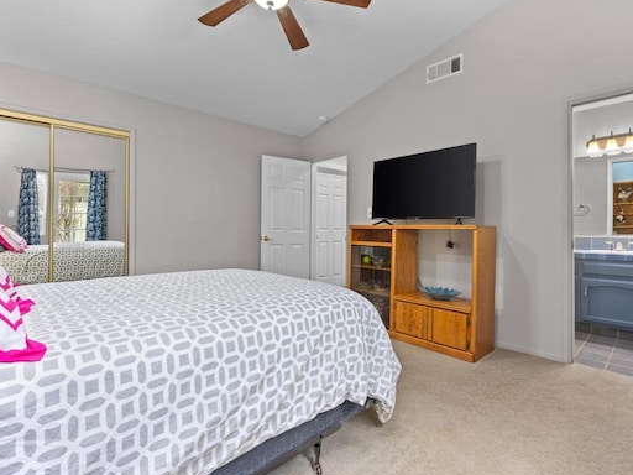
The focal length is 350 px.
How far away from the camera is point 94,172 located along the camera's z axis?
364 centimetres

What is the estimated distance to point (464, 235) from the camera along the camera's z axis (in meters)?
3.40

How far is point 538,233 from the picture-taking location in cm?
289

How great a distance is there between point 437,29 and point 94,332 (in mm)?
3658

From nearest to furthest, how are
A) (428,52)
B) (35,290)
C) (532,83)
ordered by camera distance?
(35,290), (532,83), (428,52)

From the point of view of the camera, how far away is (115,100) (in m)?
3.66

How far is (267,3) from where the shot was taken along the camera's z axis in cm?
209

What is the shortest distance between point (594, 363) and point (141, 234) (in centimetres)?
443

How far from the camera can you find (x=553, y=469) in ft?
5.10

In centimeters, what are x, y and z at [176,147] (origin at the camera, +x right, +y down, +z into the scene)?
(-159, -103, 406)

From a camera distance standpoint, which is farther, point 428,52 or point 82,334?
point 428,52

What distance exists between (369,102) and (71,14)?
295 cm

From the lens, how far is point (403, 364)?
2.80 meters

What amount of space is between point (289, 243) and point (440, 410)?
10.5ft

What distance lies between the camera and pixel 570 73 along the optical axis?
2.71m

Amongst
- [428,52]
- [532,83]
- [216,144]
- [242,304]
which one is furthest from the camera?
[216,144]

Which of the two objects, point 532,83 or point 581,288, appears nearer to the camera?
point 532,83

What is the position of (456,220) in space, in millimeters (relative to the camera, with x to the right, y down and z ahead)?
(1373, -164, 3318)

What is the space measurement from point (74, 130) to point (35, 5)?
1.14m

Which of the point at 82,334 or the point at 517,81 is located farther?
the point at 517,81

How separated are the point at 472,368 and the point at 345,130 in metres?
3.18

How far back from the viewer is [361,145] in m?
4.36

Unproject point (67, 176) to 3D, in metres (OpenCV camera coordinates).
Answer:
(-2.40, -0.60, 3.51)
